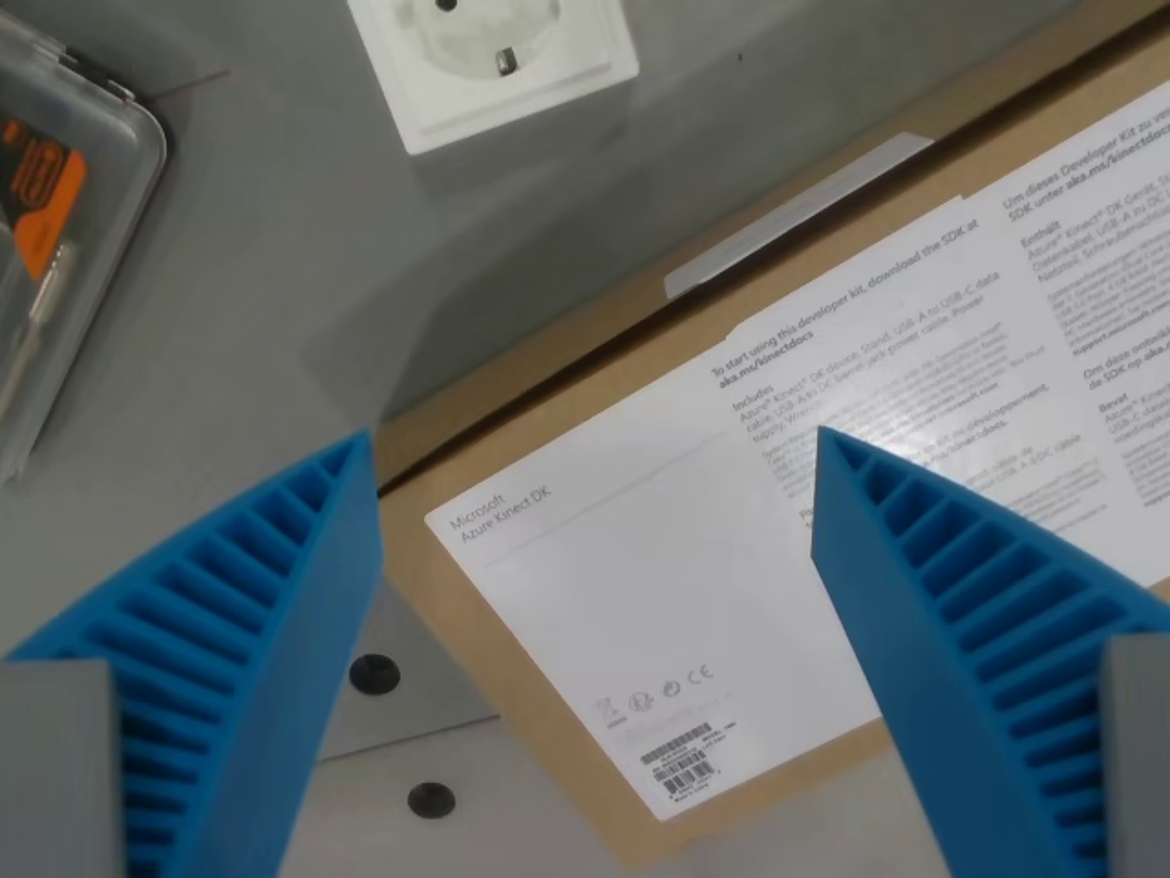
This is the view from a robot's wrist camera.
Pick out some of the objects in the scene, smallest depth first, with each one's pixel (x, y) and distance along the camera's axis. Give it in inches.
1. white power socket: [448, 70]; 10.5 in
2. clear plastic case: [81, 160]; 11.8 in
3. brown cardboard box: [419, 567]; 12.1 in
4. brown cardboard box: [412, 436]; 12.6 in

